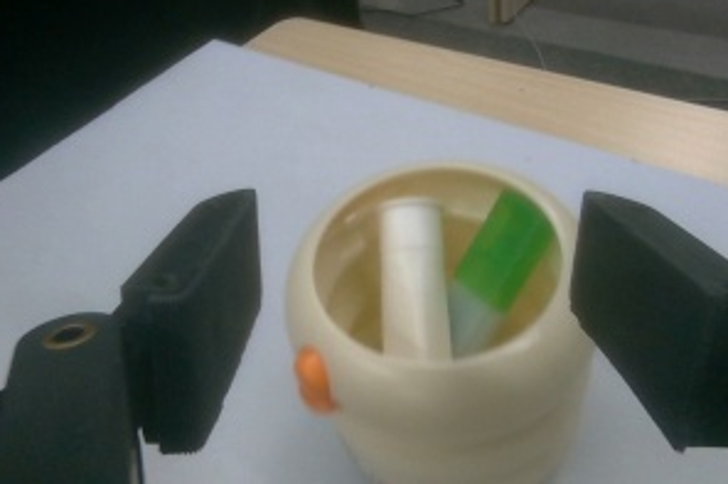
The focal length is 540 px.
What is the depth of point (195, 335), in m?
0.07
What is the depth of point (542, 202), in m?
0.18
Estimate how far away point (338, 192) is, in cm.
34.1
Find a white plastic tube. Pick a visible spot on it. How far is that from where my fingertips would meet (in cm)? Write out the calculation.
Where the fingertips would meet: pixel (410, 230), depth: about 11.2 cm
White plastic tube: pixel (414, 303), depth: about 17.8 cm
Ahead = object depth - fingertip depth = 17.8 - 11.2 = 6.6 cm
Right of the fingertips: about 0.7 cm
Down from the fingertips: about 2.9 cm
Straight-line distance = sqrt(ahead^2 + right^2 + down^2) = sqrt(6.6^2 + 0.7^2 + 2.9^2) = 7.2 cm
